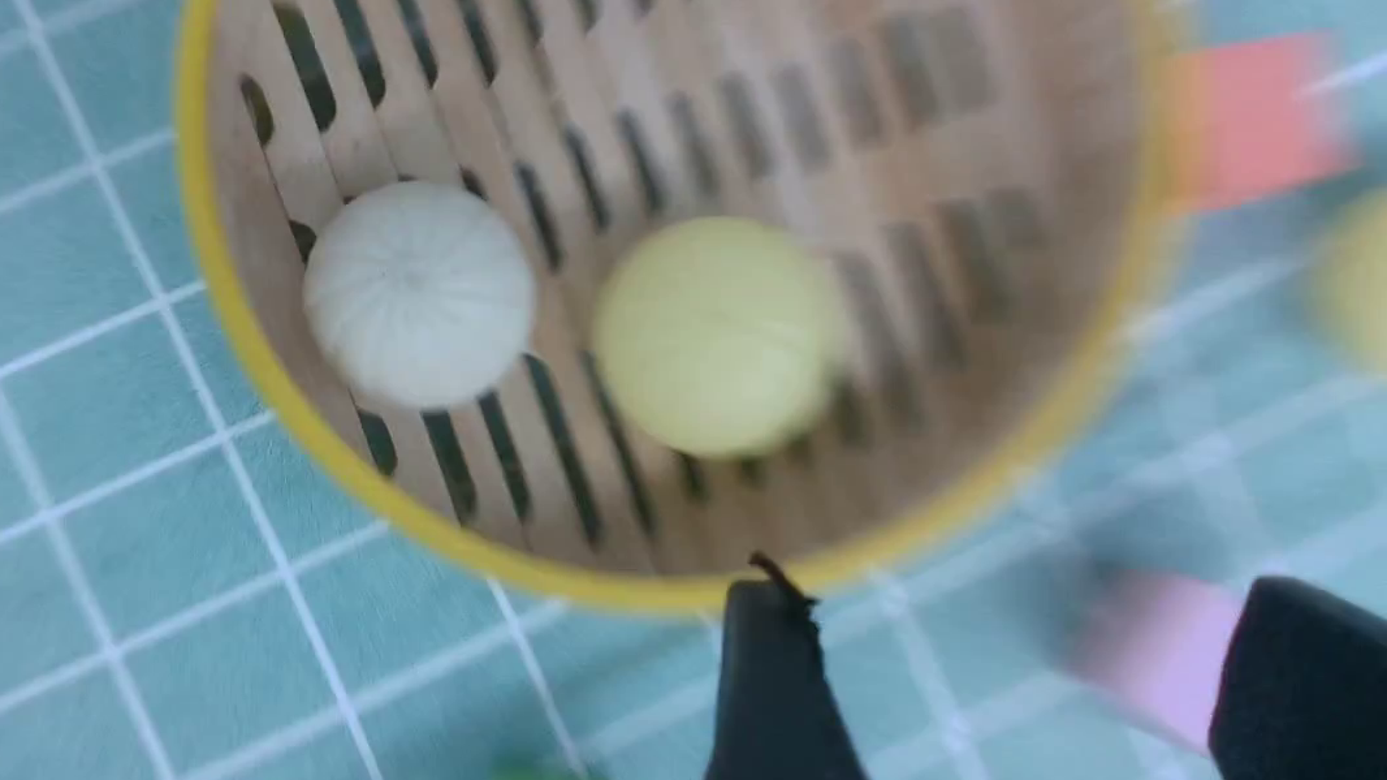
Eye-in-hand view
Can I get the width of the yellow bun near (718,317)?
around 59 mm
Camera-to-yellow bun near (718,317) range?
around 265 mm
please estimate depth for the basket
around 311 mm
